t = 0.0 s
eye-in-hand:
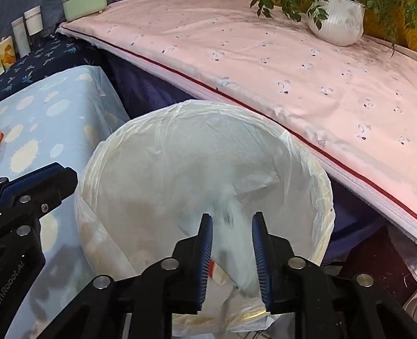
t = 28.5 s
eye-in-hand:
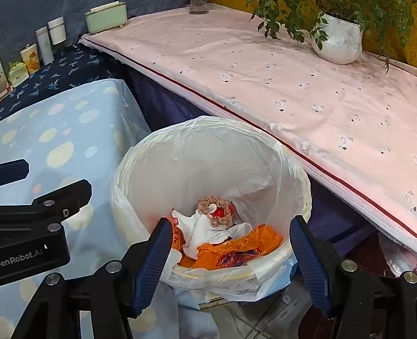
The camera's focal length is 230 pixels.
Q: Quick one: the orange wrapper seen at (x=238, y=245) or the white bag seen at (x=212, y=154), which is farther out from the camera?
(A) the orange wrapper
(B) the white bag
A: B
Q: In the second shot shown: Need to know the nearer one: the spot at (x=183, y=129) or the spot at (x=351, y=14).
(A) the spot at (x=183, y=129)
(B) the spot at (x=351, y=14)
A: A
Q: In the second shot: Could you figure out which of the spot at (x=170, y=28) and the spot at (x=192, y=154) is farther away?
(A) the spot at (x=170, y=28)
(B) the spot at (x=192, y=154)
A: A
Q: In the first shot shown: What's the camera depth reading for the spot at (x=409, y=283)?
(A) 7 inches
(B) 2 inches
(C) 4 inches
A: A
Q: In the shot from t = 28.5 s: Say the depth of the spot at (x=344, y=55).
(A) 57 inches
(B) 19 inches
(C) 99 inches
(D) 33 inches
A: B
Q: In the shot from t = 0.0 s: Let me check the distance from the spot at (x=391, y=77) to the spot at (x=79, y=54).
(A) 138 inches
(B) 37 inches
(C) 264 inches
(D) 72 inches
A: B
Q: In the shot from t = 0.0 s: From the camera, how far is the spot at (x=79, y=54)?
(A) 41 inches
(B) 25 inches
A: B
